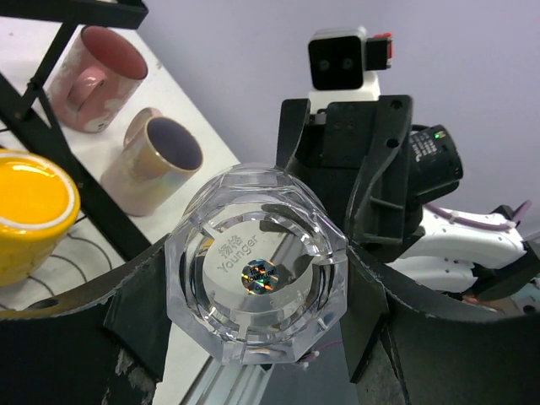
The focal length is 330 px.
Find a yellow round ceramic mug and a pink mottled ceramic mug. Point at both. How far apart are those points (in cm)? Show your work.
Yellow round ceramic mug: at (40, 200), depth ≈ 25.7 cm
Pink mottled ceramic mug: at (102, 71), depth ≈ 39.0 cm
Difference across the image ≈ 15.8 cm
Depth difference = 39.0 - 25.7 = 13.3 cm
Straight-line distance = sqrt(difference across the image^2 + depth difference^2) = sqrt(15.8^2 + 13.3^2) = 20.7 cm
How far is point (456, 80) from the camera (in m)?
0.615
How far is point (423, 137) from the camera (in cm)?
29.0
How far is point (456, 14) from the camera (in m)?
0.577
